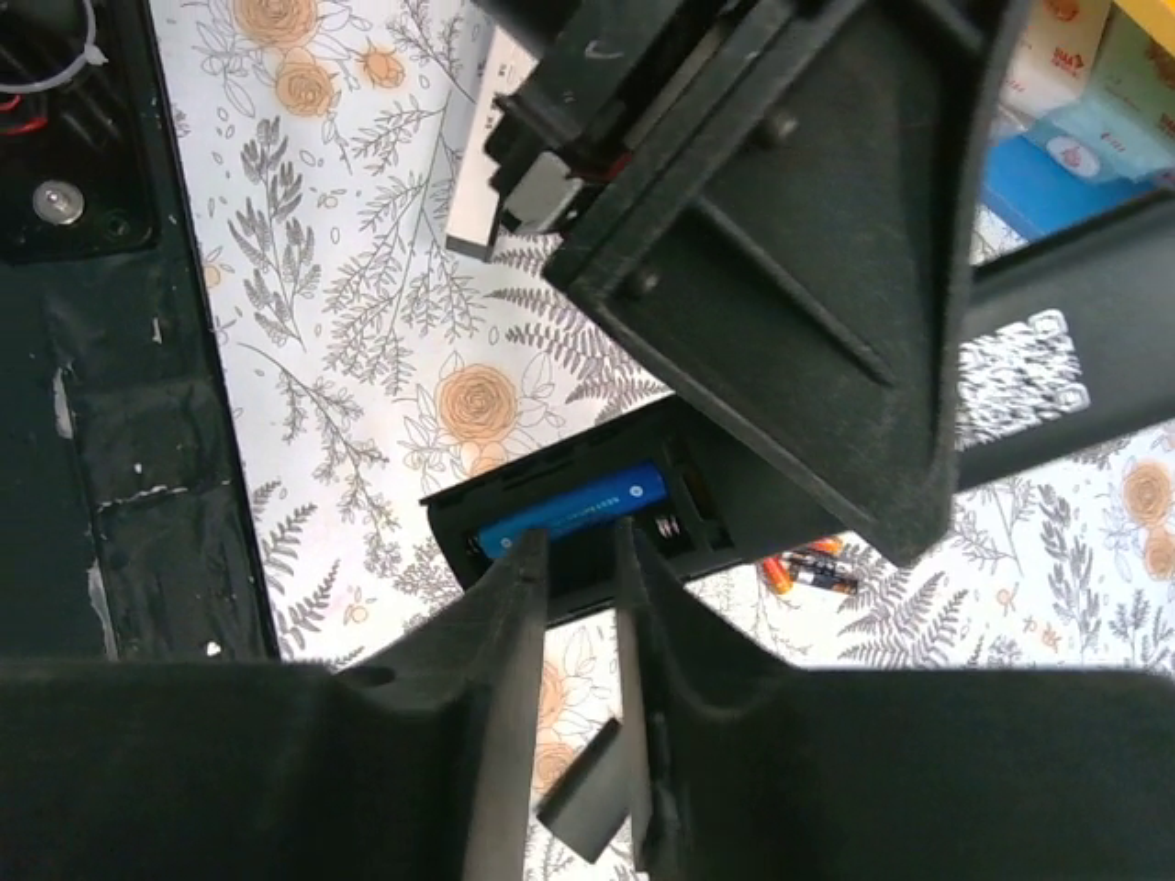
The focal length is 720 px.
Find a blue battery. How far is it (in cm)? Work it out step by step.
Pixel: (630, 490)
Edge pixels: (483, 548), (661, 478)
Size in pixels = sqrt((661 - 483)^2 + (548 - 478)^2) = 191 px
Physical size: about 4.1 cm
Depth = focal length * physical size / size in pixels = 720 * 4.1 / 191 = 15.5 cm
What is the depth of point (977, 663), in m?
0.422
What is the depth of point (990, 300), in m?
0.121
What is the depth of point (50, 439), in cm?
31.8
